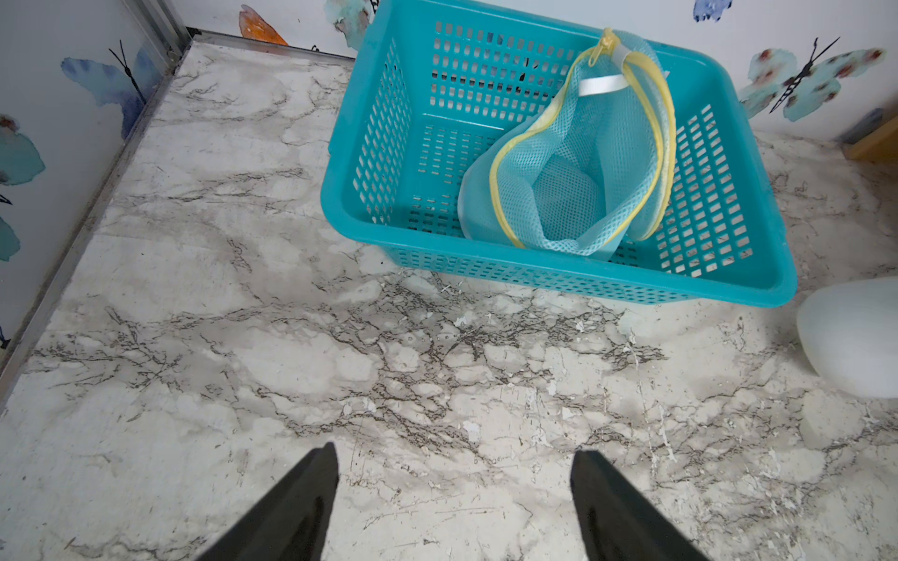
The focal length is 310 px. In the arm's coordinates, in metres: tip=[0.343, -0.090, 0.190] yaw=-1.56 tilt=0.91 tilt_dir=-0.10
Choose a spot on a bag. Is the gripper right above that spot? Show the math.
Bag: pixel (568, 183)
Spot straight below the gripper: (421, 450)
Offset right in the image: about 0.147 m
Offset up in the image: about 0.241 m
Image right, in the arm's axes = (cos(yaw), sin(yaw)) = (cos(-1.56), sin(-1.56)) = (0.011, -1.000)
Image up, in the arm's axes = (-sin(yaw), cos(yaw)) = (1.000, 0.011)
Move = offset right * image right + offset up * image up = 0.147 * (0.011, -1.000) + 0.241 * (1.000, 0.011) = (0.243, -0.144) m
Goal = tip + move = (0.343, -0.090) + (0.243, -0.144) = (0.586, -0.234) m
Distance to move = sqrt(0.243^2 + (-0.144)^2) = 0.282 m
Lined up (within 0.02 m)? 0.282 >= 0.02, so no
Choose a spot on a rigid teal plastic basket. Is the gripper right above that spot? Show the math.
Rigid teal plastic basket: pixel (459, 67)
Spot straight below the gripper: (421, 450)
Offset right in the image: about 0.024 m
Offset up in the image: about 0.350 m
Image right, in the arm's axes = (cos(yaw), sin(yaw)) = (cos(-1.56), sin(-1.56)) = (0.011, -1.000)
Image up, in the arm's axes = (-sin(yaw), cos(yaw)) = (1.000, 0.011)
Move = offset right * image right + offset up * image up = 0.024 * (0.011, -1.000) + 0.350 * (1.000, 0.011) = (0.350, -0.020) m
Goal = tip + move = (0.343, -0.090) + (0.350, -0.020) = (0.693, -0.110) m
Distance to move = sqrt(0.350^2 + (-0.020)^2) = 0.351 m
Lined up (within 0.02 m)? 0.351 >= 0.02, so no
